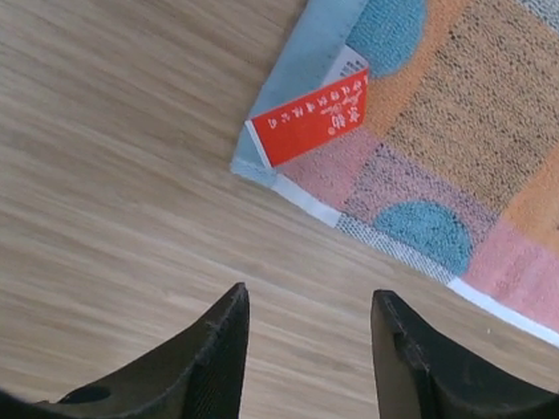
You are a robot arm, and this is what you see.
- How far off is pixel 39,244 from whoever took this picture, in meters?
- 0.180 meters
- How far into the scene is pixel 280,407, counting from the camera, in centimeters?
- 22.6 centimeters
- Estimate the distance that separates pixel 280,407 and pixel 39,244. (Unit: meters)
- 0.120 meters
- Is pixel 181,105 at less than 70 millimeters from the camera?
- No
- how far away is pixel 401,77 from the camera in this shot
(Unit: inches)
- 6.8 inches
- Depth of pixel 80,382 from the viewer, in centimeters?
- 20.6 centimeters
